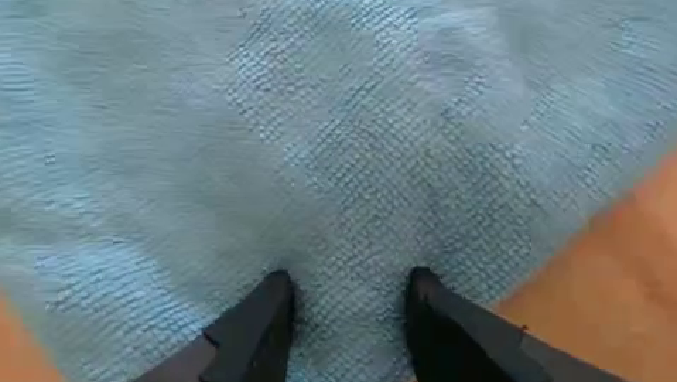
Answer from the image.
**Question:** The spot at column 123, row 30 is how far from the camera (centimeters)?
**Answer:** 11.8

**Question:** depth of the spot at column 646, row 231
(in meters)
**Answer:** 0.113

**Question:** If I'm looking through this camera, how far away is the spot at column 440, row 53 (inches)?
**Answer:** 4.5

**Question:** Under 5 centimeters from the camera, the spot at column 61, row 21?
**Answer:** No

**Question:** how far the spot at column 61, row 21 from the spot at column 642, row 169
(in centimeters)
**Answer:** 15.1

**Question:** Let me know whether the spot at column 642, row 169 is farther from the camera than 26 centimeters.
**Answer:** No

